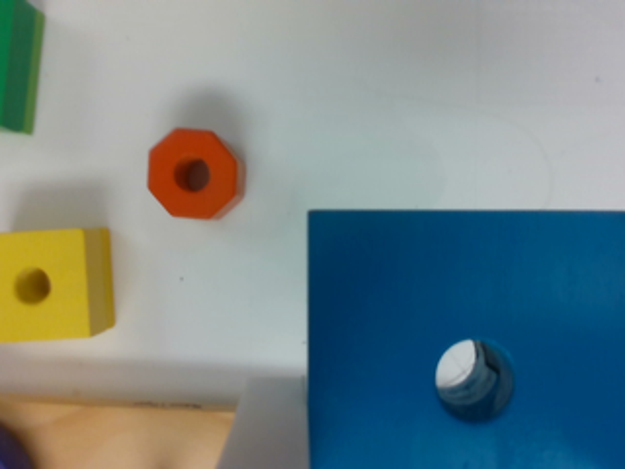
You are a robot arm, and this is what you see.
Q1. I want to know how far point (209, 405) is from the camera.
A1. 11.6 in

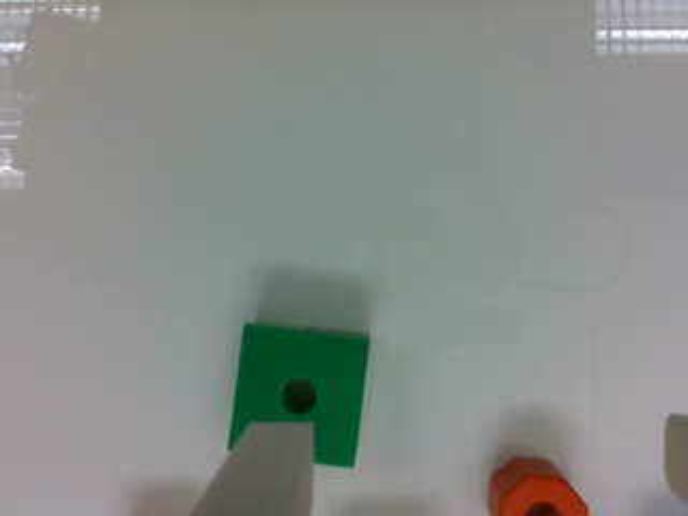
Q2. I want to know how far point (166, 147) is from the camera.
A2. 13.4 in

